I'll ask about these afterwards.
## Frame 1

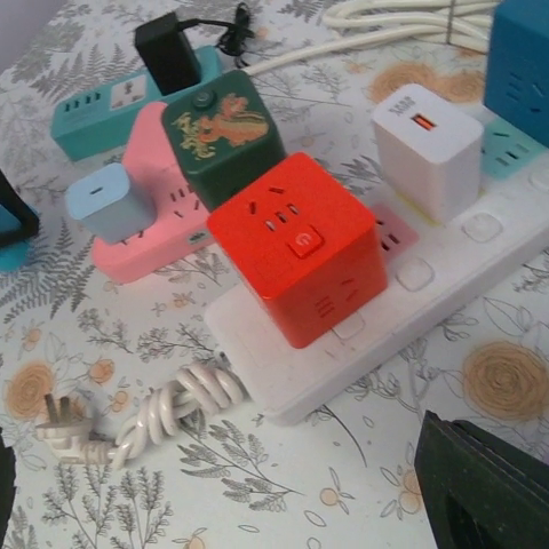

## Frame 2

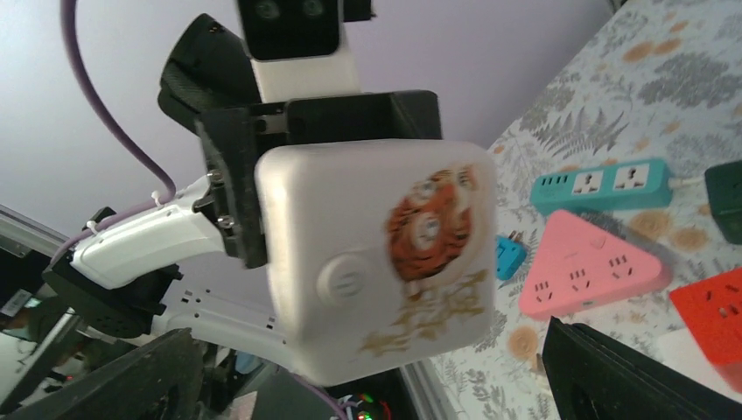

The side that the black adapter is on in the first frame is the left.
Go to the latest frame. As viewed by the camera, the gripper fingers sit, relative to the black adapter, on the left.
